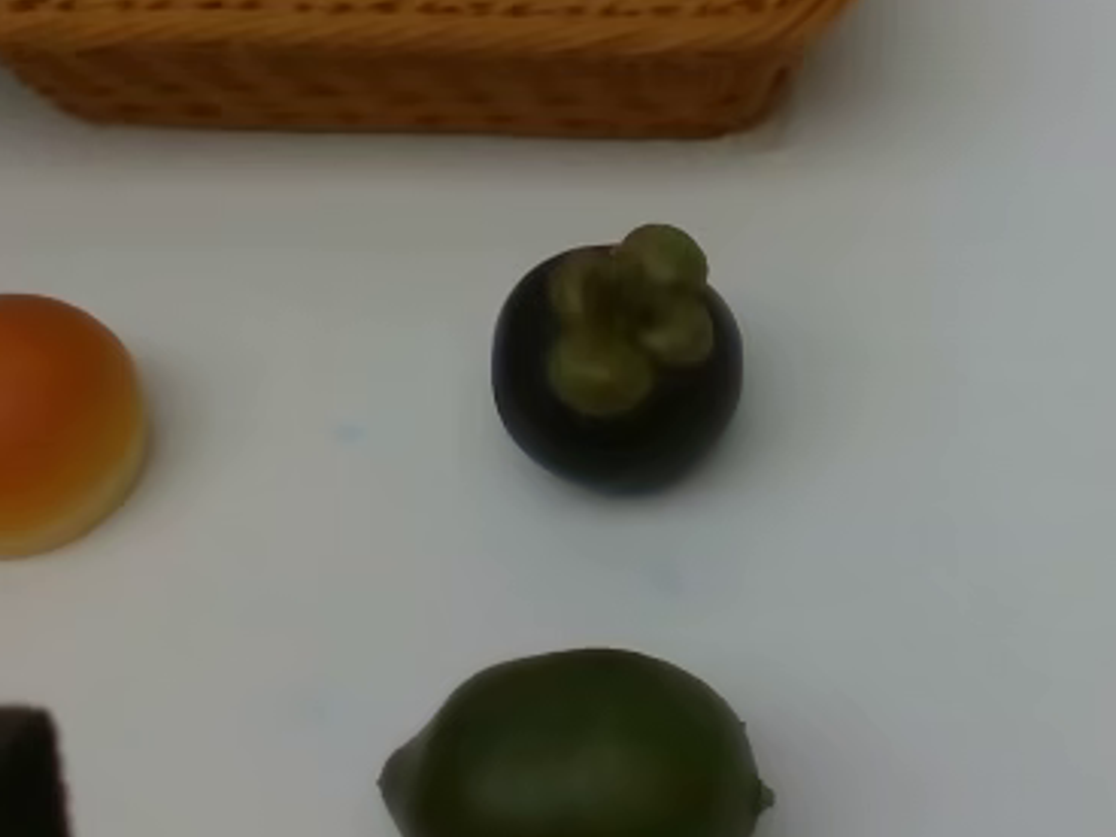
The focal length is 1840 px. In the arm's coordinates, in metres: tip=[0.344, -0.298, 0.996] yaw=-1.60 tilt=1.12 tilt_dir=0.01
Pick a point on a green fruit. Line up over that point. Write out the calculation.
Green fruit: at (577, 789)
Spot straight below the gripper: below the image
Offset right in the image ≈ -0.038 m
Offset up in the image ≈ 0.114 m
Image right, in the arm's axes = (cos(yaw), sin(yaw)) = (cos(-1.60), sin(-1.60)) = (-0.029, -1.000)
Image up, in the arm's axes = (-sin(yaw), cos(yaw)) = (1.000, -0.029)
Move = offset right × image right + offset up × image up = -0.038 × (-0.029, -1.000) + 0.114 × (1.000, -0.029) = (0.115, 0.035) m
Goal = tip + move = (0.344, -0.298) + (0.115, 0.035) = (0.459, -0.263) m
Length of the move = √(0.115² + 0.035²) = 0.120 m
Lined up before the move (within 0.02 m)? 0.120 ≥ 0.02, so no
